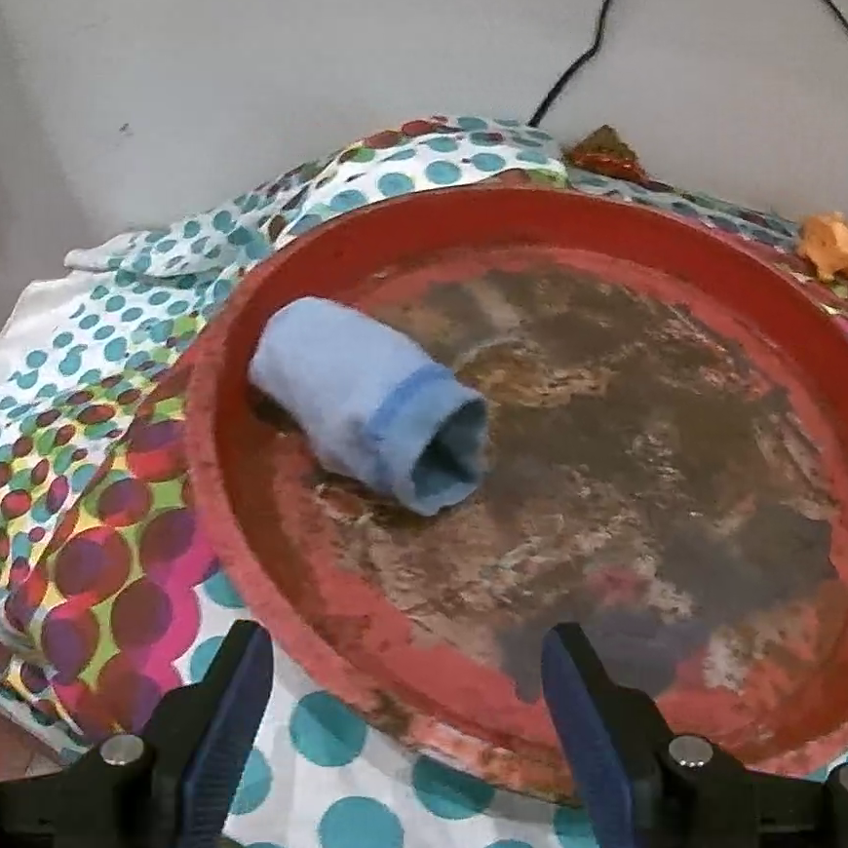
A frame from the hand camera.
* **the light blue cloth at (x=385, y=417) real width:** 5.2 cm
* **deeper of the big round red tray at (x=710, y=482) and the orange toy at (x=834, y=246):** the orange toy
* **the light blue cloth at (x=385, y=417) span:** 9.6 cm
